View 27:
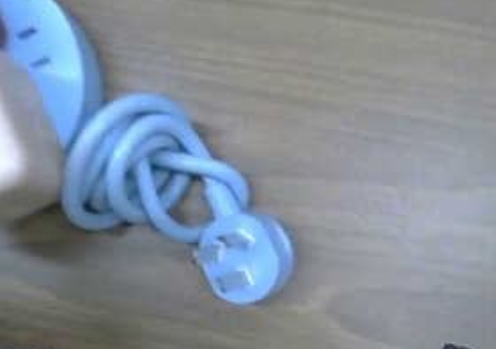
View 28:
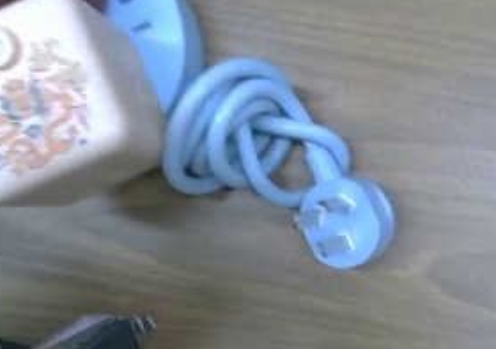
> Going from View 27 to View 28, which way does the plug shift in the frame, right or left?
right
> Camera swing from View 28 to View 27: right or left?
right
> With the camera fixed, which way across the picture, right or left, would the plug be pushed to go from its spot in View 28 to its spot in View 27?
left
